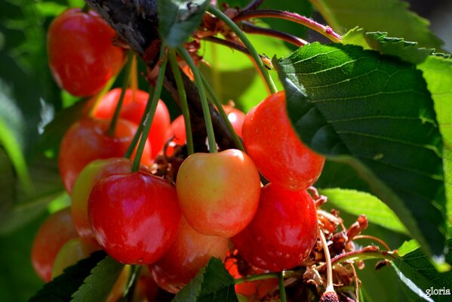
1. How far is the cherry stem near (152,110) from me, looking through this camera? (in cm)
24.1
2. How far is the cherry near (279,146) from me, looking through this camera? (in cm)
22.2
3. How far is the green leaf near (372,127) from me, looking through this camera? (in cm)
21.7
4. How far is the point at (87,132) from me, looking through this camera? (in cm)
29.0
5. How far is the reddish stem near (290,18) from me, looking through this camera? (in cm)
26.5
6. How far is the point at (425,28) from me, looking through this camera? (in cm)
33.6
